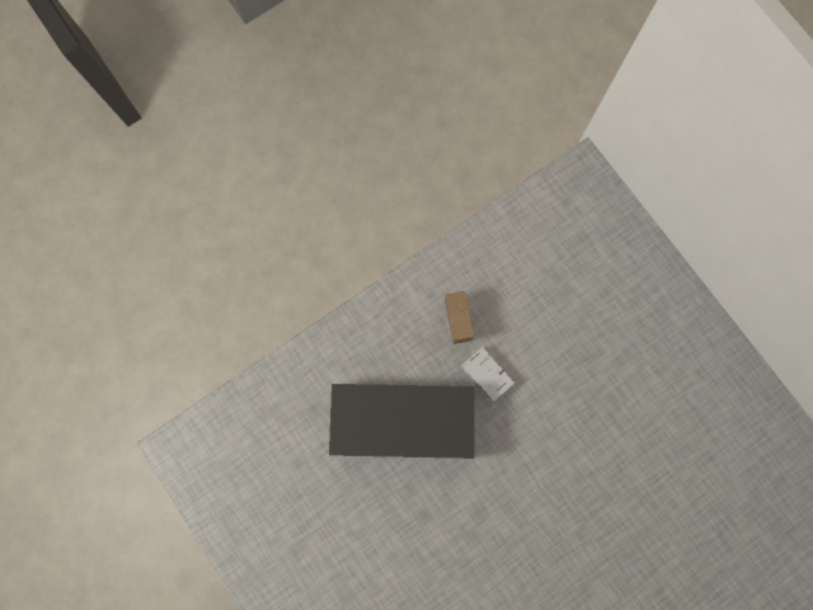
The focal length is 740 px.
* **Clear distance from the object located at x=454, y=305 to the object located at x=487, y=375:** 1.9cm
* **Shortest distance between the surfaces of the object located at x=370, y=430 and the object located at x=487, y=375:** 1.1cm
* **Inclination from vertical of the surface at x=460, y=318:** 90 deg
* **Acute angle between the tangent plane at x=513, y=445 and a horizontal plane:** 0 deg
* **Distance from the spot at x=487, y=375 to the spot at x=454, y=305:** 12.3cm
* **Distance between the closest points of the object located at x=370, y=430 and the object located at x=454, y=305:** 7.1cm
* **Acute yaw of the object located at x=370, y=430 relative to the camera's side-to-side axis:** 1 deg
